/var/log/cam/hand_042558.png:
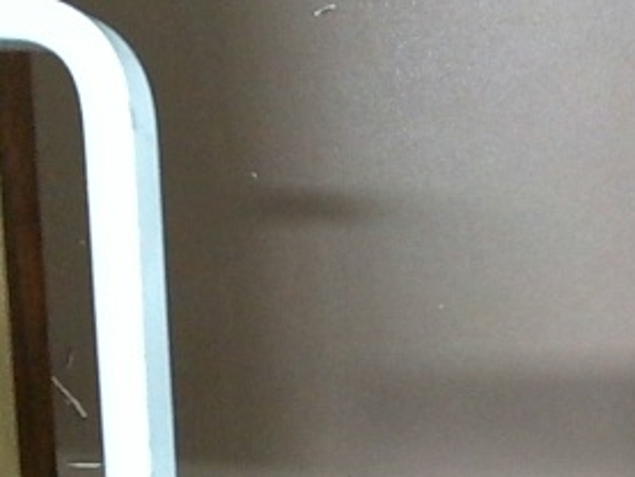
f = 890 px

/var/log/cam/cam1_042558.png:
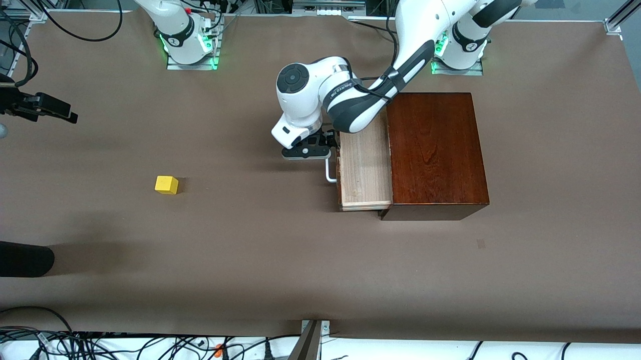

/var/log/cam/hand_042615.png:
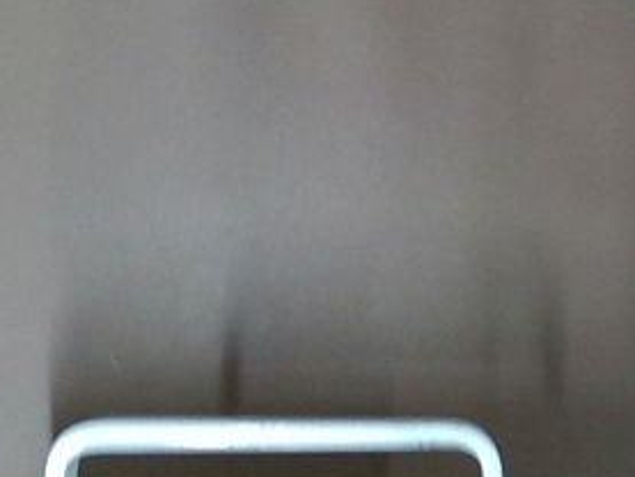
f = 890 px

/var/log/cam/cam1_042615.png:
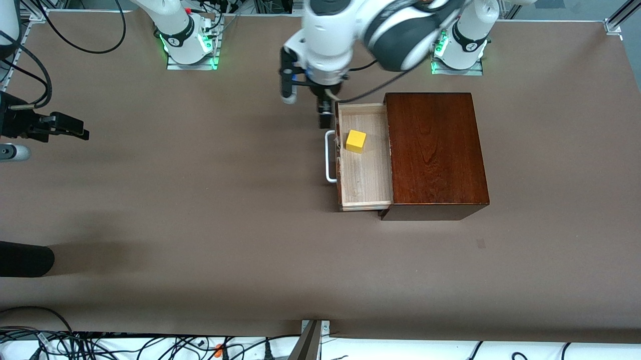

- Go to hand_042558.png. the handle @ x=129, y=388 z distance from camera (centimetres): 13.9
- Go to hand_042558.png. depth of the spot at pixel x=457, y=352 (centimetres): 27.5
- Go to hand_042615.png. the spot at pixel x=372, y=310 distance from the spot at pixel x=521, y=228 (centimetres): 8.9
